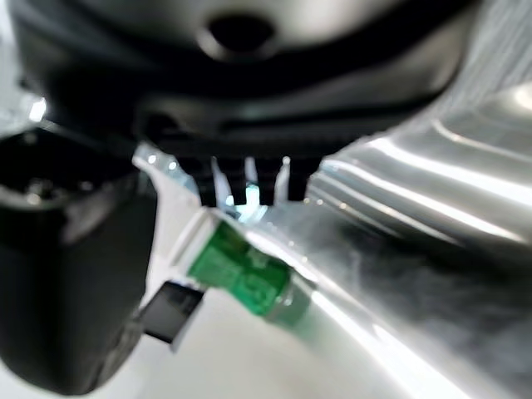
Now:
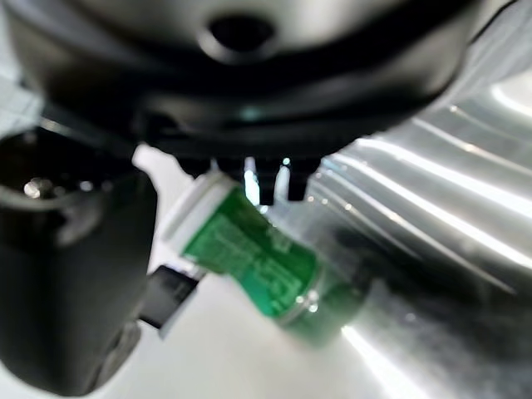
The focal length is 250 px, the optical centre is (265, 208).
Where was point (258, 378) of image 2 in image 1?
[262, 363]
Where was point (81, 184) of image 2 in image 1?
on the gripper
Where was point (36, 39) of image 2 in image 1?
on the gripper
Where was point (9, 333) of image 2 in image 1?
on the gripper
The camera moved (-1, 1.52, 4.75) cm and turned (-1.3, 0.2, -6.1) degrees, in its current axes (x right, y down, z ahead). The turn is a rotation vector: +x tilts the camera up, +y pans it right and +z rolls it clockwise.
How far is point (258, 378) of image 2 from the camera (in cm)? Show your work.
Match in image 1: (262, 363)
Lens distortion: small
Corrected for the turn = (262, 363) rotated by (1.3, -0.2, 6.1) degrees = (245, 354)
Disparity in y = 354 − 378 = -24 px
Pixels from centre = 354 − 208 = 146 px
Depth = (focal length × move down − pixels from centre × move ahead) ÷ disparity = (250 × 1.52 − 146 × 4.75) ÷ (-24) = (380 − 693.5) ÷ (-24) = -313.5 ÷ (-24) = 13.1 cm
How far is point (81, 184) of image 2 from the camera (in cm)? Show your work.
Match in image 1: it moves with the camera, so can't triangulate
Estimated depth ≈ 5.9 cm
